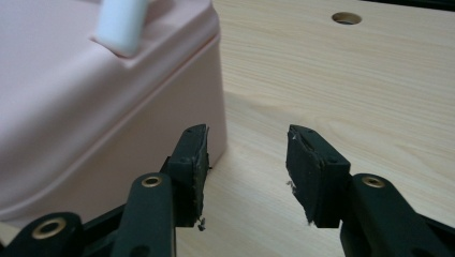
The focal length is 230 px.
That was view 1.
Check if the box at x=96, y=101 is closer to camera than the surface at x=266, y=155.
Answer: Yep
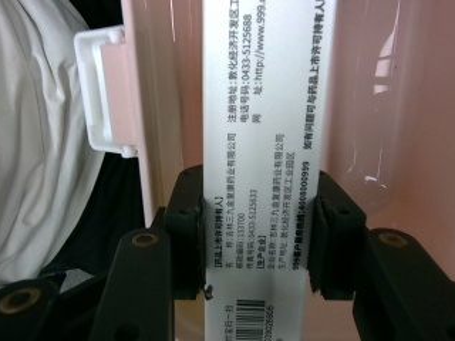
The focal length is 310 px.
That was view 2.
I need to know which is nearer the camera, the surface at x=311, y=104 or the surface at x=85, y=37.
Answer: The surface at x=311, y=104
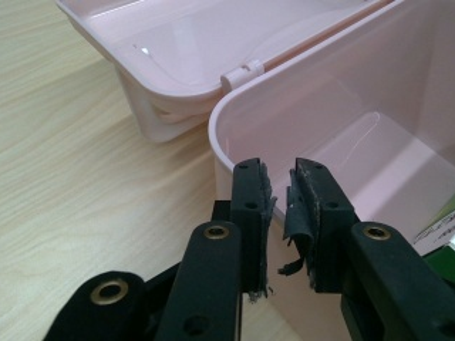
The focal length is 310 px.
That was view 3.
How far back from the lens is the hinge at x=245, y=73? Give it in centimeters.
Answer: Approx. 13.8 centimeters
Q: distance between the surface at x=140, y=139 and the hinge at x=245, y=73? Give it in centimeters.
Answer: Approx. 16.3 centimeters
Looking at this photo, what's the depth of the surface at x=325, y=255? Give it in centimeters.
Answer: Approx. 7.8 centimeters
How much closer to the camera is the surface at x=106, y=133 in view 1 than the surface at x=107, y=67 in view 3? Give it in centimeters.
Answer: 22.1 centimeters
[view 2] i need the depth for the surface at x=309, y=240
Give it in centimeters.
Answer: Approx. 8.7 centimeters
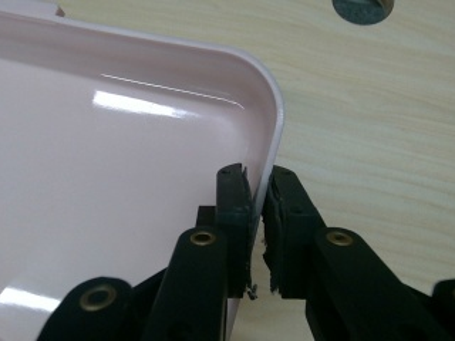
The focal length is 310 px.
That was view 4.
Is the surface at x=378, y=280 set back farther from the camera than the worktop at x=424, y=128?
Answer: Nope
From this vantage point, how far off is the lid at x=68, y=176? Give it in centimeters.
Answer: Approx. 16.9 centimeters
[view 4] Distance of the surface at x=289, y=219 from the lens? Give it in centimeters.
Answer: Approx. 7.6 centimeters
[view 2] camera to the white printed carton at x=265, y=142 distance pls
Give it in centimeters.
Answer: Approx. 8.0 centimeters
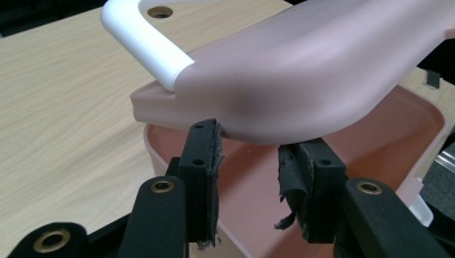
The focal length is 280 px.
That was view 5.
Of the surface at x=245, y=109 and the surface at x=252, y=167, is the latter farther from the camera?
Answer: Yep
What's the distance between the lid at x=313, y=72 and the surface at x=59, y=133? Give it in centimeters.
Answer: Approx. 34.9 centimeters
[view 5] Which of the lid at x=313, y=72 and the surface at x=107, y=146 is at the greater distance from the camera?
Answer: The surface at x=107, y=146
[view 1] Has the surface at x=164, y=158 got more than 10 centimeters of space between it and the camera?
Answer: Yep
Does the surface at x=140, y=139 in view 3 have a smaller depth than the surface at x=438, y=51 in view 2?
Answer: Nope
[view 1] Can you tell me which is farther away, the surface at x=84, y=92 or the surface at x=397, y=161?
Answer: The surface at x=397, y=161
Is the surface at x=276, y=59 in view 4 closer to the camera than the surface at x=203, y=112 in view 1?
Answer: Nope
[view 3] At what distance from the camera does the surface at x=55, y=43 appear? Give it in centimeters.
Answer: Approx. 33.9 centimeters
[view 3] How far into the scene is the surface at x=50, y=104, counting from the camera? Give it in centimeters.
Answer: Approx. 29.5 centimeters
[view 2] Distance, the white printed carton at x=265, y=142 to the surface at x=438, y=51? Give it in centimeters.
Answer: Approx. 17.6 centimeters
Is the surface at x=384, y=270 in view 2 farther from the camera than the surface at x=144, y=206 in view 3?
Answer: Nope
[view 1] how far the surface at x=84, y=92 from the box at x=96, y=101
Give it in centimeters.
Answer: Approx. 0.6 centimeters
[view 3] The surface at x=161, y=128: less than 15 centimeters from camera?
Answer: Nope
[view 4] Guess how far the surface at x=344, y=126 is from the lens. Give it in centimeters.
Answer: Approx. 23.1 centimeters
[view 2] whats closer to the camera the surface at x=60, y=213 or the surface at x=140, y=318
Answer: The surface at x=140, y=318
